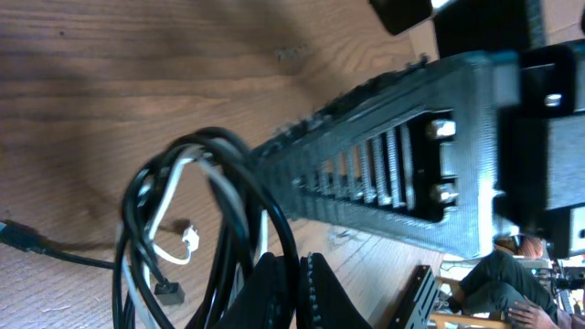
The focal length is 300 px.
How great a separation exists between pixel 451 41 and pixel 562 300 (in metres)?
2.152

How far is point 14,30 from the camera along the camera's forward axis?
0.198m

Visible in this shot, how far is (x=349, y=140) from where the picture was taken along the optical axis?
0.313ft

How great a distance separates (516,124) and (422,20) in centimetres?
6.0

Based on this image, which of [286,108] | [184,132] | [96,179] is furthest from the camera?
[286,108]

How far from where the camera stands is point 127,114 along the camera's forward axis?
24.0 cm

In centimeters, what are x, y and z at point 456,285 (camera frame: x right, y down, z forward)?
(100.0, 74.7, 182.1)

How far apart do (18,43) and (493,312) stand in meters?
1.972

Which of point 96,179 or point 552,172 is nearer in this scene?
point 552,172

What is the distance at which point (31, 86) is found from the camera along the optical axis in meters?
0.199

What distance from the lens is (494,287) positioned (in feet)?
4.955

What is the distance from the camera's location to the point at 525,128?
0.088m

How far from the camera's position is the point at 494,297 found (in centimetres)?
148.4

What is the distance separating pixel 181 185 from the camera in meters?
0.262

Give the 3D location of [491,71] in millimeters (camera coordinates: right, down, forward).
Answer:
(56, -26, 83)

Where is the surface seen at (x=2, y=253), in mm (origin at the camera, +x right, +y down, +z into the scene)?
(-174, 53, 176)

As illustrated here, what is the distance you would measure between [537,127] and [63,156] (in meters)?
0.260

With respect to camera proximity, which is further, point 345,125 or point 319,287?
point 345,125

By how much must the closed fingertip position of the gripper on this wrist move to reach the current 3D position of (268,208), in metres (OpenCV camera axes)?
(-0.008, -0.020, 0.001)

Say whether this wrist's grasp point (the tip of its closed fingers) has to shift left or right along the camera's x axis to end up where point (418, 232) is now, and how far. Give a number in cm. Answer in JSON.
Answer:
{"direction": "right", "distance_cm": 4.2}

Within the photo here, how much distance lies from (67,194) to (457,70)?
0.786ft

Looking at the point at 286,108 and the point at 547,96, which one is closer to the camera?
the point at 547,96

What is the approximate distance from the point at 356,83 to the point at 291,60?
0.162m

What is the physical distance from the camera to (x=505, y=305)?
4.705ft

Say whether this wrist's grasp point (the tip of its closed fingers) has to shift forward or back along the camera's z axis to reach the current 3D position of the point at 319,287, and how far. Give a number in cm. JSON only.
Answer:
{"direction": "back", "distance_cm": 2.5}

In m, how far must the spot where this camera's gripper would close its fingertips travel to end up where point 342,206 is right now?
0.027

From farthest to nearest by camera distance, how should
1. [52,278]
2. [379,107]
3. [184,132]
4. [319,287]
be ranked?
[184,132] → [52,278] → [379,107] → [319,287]
